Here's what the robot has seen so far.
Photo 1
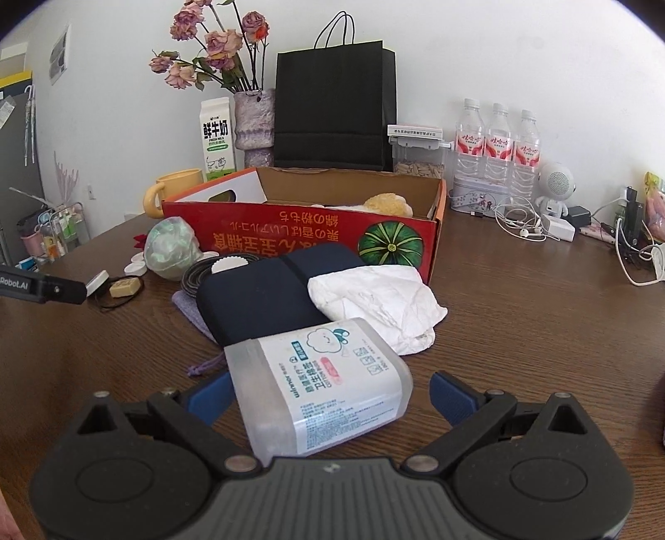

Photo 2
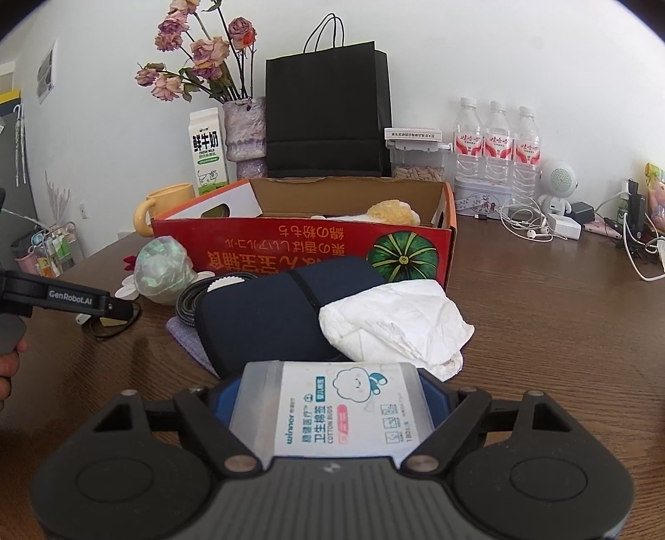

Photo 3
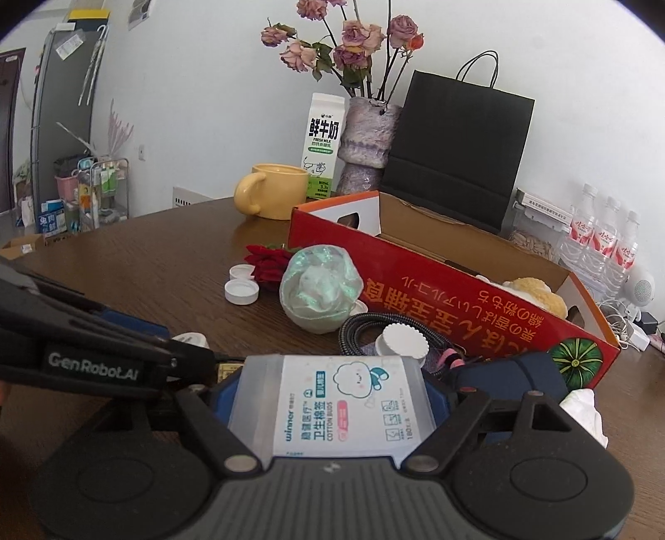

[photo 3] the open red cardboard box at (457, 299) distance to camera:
235 mm.
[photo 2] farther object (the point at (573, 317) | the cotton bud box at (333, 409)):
The point at (573, 317).
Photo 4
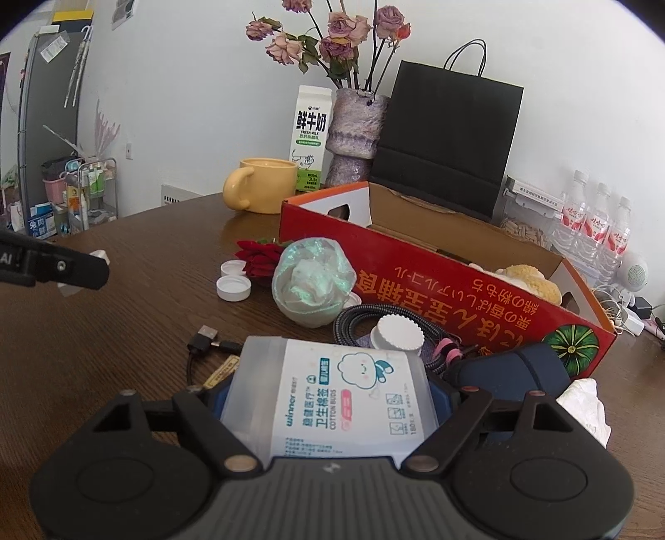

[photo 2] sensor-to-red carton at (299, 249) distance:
272 mm.
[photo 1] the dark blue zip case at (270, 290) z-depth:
210 mm.
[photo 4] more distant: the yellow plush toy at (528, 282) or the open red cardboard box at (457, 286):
The yellow plush toy.
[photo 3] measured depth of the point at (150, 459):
50 mm.
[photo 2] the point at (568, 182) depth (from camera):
439 mm.
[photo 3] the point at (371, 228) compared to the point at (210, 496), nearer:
The point at (210, 496).
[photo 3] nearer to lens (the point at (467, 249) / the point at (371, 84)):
The point at (467, 249).
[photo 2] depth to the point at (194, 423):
68 mm.
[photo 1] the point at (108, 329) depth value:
232 mm.
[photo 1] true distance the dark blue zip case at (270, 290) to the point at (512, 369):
183 mm.
